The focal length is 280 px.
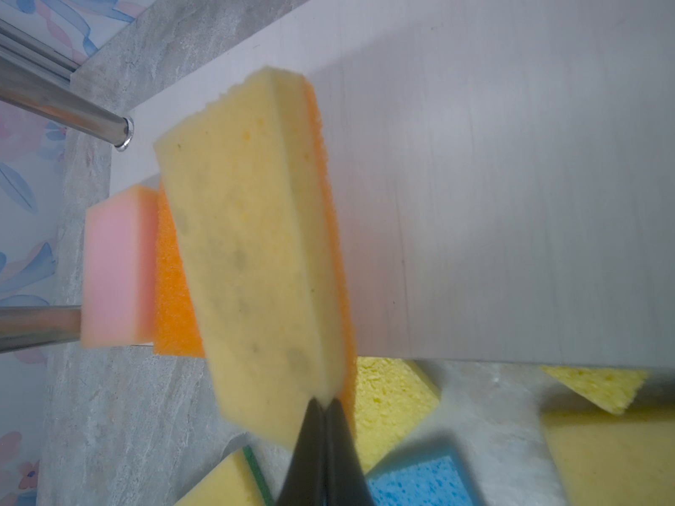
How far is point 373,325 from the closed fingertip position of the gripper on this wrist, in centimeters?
5.5

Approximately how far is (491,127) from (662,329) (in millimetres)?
93

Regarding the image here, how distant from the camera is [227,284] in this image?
107 mm

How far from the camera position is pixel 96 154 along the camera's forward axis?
42.2cm

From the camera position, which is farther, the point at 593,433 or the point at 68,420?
the point at 68,420

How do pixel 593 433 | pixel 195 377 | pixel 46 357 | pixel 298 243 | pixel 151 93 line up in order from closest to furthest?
pixel 298 243
pixel 593 433
pixel 195 377
pixel 151 93
pixel 46 357

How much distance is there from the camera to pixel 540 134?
0.402 ft

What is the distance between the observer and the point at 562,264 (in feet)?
0.375

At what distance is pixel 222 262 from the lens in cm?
10.7

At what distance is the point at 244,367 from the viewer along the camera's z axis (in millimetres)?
110

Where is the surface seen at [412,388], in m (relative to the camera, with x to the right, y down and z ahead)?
(0.046, 0.079, 0.177)

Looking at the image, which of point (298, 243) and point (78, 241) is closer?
point (298, 243)

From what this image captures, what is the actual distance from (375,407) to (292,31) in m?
0.238

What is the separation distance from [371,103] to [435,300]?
10.4cm

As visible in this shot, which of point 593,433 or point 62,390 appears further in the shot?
point 62,390

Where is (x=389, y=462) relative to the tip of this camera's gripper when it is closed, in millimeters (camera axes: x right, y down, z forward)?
(36, 76, 90)

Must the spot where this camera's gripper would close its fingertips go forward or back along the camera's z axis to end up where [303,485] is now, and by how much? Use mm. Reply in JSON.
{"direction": "back", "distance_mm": 35}

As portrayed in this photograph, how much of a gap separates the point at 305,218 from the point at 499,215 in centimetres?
9.1

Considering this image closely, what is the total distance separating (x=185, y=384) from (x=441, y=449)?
24.4 centimetres

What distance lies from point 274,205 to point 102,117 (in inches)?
10.05

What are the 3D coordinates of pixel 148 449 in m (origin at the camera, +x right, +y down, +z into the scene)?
(-0.204, 0.198, 0.298)

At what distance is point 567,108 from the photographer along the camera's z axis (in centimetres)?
11.9

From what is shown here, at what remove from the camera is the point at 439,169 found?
139 millimetres

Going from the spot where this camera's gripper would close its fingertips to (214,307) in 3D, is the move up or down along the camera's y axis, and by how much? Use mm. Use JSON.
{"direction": "up", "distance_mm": 30}

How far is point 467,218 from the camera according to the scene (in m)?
0.131

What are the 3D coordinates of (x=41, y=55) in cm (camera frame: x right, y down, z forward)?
(-51.8, -32.3, 47.7)

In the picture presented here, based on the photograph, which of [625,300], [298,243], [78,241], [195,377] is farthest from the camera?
[78,241]
